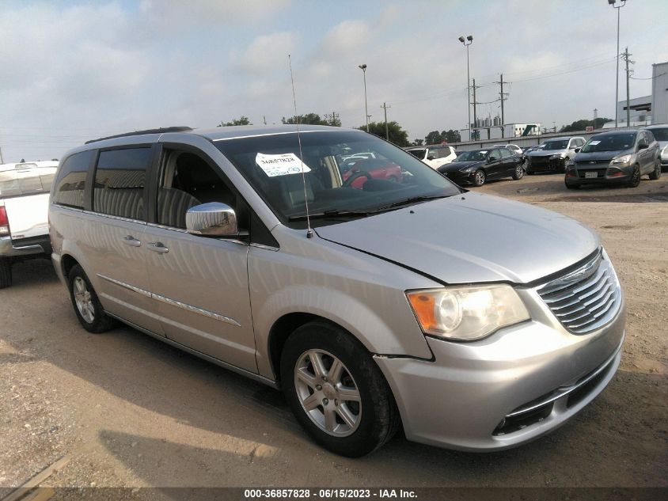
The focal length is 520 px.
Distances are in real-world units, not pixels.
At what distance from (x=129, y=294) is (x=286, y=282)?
6.55 ft

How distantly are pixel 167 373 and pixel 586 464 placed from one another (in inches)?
120

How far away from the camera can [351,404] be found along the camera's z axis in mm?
2771

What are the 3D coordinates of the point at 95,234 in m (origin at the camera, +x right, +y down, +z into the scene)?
(-2.09, -0.14, 4.59)

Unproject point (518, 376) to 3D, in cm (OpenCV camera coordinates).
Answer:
(80, 55, 229)

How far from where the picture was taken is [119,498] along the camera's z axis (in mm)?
2696

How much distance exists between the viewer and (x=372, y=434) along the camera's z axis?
8.62 feet

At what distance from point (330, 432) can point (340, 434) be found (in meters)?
0.08

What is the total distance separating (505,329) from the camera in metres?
2.35

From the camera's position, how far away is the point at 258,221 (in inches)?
121

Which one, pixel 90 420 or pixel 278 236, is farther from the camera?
pixel 90 420

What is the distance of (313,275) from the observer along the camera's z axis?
2719mm

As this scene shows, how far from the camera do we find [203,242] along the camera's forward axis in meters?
3.36

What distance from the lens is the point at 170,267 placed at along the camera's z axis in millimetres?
3649

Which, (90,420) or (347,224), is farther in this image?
(90,420)

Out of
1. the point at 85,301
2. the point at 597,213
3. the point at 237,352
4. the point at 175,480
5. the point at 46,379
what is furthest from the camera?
the point at 597,213

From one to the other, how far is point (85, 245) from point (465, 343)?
383 cm

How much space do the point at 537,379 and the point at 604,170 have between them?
46.3ft

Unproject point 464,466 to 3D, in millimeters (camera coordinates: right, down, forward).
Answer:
(686, 1138, 2759)

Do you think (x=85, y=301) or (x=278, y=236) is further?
(x=85, y=301)

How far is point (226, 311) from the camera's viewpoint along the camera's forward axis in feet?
10.7

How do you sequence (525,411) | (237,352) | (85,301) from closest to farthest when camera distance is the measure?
(525,411) → (237,352) → (85,301)

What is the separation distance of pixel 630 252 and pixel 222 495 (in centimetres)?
607
